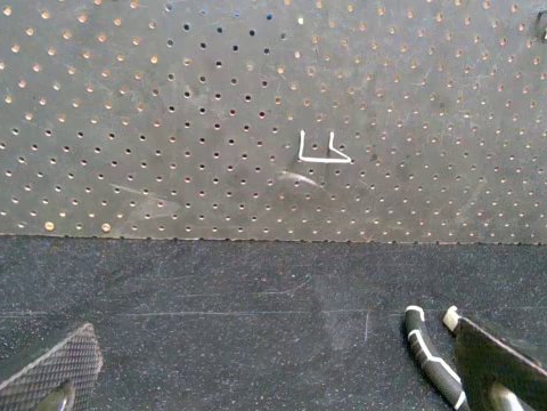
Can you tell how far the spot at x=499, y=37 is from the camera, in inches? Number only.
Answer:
13
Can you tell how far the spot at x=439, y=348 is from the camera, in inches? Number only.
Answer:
11
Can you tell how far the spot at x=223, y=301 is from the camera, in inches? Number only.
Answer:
12
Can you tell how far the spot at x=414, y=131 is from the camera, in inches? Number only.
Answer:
14
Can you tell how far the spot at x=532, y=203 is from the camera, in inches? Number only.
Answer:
16
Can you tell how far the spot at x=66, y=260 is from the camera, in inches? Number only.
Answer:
13
